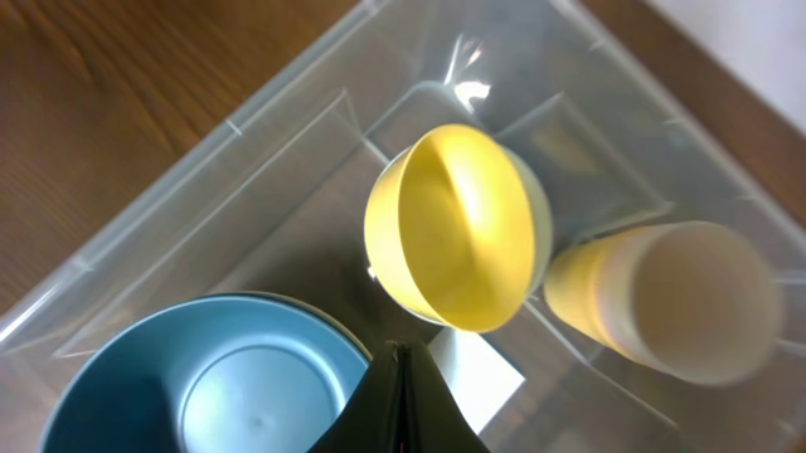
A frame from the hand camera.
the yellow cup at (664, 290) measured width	7.4 cm.
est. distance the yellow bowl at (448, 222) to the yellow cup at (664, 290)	12.7 cm.
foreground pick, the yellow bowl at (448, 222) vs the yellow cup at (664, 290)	The yellow cup.
